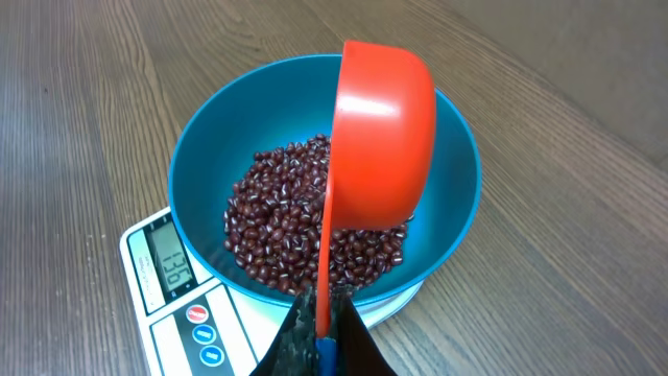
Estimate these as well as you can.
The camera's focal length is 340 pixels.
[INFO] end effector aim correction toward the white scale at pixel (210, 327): 7.8 cm left, 10.0 cm down
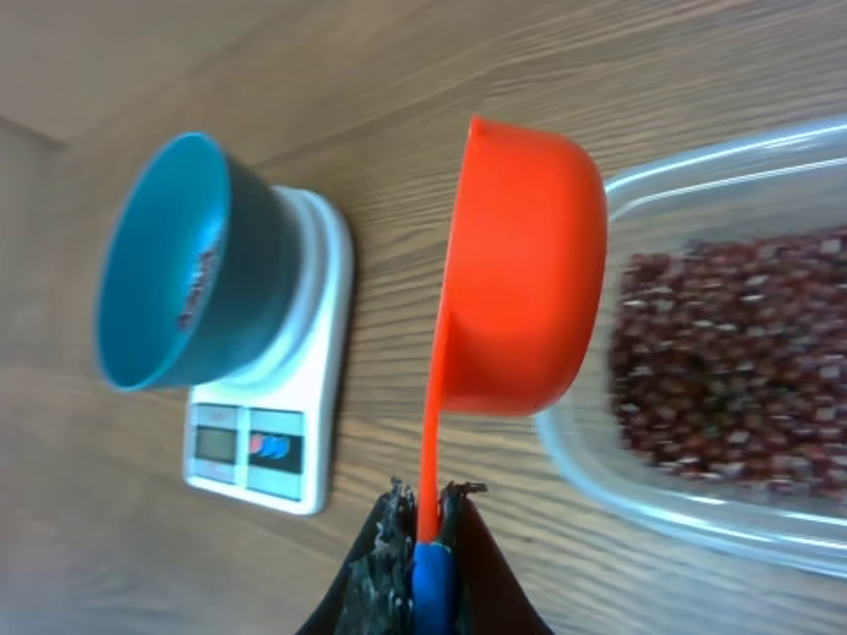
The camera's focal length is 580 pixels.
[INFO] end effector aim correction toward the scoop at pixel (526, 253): 1.5 cm right, 3.9 cm up
